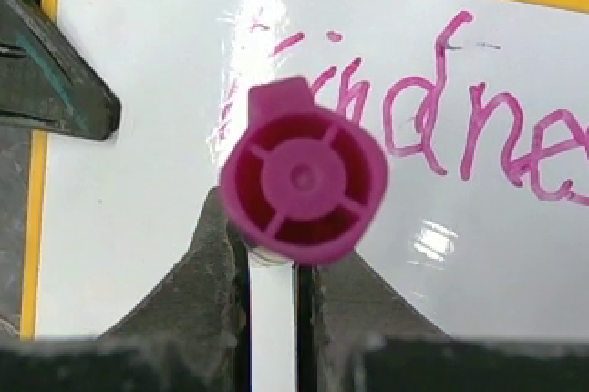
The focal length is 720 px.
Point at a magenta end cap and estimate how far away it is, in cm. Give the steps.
Location: (303, 175)
Edge pixels: (272, 248), (330, 112)
Span in pixels = √((330 - 272)² + (248 - 112)²) = 148 px
Actual span ≈ 1.7 cm
Distance from the camera = focal length · actual span / span in pixels = 720 · 1.7 / 148 = 8.3 cm
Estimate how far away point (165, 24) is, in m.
0.21
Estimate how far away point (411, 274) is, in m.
0.20
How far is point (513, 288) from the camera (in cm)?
18.8
